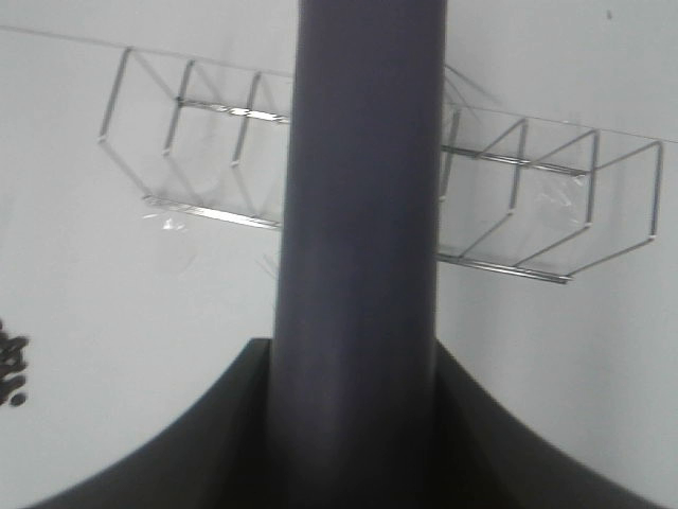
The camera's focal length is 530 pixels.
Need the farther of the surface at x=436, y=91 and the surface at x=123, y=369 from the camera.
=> the surface at x=123, y=369
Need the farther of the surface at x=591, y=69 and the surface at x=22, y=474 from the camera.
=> the surface at x=591, y=69
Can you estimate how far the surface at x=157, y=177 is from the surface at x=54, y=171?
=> roughly 7.2 cm
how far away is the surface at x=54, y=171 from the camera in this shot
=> roughly 38.3 cm
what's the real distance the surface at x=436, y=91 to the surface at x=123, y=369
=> roughly 32.8 cm
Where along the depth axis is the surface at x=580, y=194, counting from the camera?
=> roughly 39.1 cm
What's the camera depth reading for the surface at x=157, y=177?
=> roughly 38.4 cm
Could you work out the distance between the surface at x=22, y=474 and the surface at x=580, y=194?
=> roughly 42.6 cm
